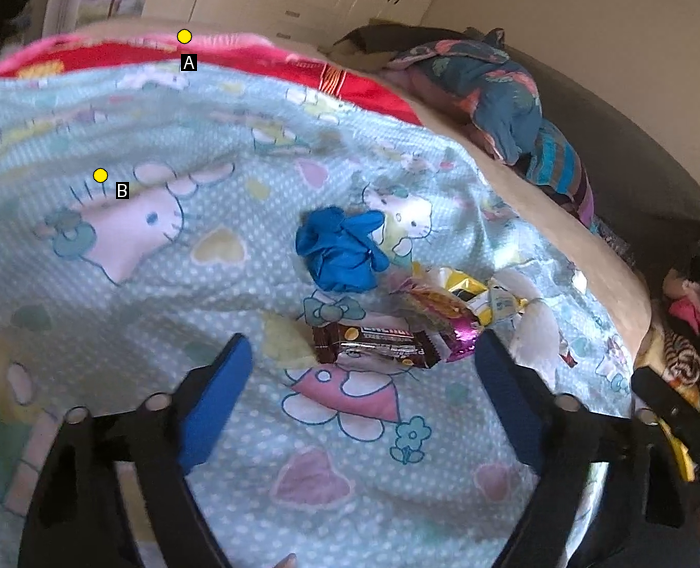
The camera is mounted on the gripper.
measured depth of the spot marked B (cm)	16.2
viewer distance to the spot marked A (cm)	49.6
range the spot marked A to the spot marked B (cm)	63.6
